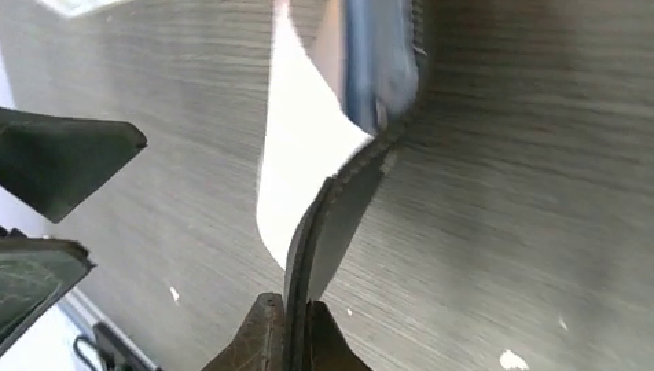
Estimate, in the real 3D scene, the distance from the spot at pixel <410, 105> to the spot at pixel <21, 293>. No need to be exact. approximately 149 mm
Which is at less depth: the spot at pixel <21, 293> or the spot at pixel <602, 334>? the spot at pixel <602, 334>
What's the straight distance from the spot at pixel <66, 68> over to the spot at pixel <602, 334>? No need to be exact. approximately 421 mm
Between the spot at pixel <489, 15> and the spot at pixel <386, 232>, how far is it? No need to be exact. approximately 91 mm
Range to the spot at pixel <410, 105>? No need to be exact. approximately 199 mm
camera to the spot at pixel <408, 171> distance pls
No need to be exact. approximately 214 mm
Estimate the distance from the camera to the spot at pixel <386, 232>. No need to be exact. approximately 232 mm
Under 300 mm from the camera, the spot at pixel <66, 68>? no
